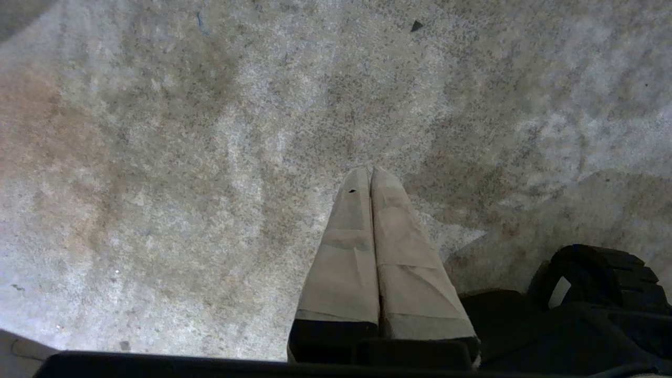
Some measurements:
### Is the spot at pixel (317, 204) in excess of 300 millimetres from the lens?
Yep

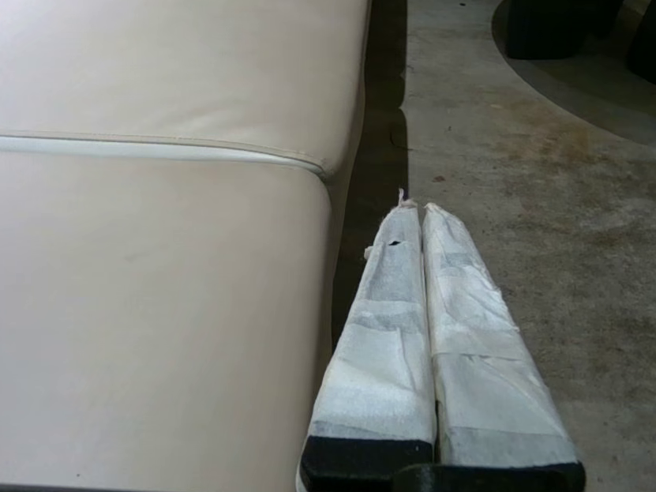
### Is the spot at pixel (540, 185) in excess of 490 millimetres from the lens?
Yep

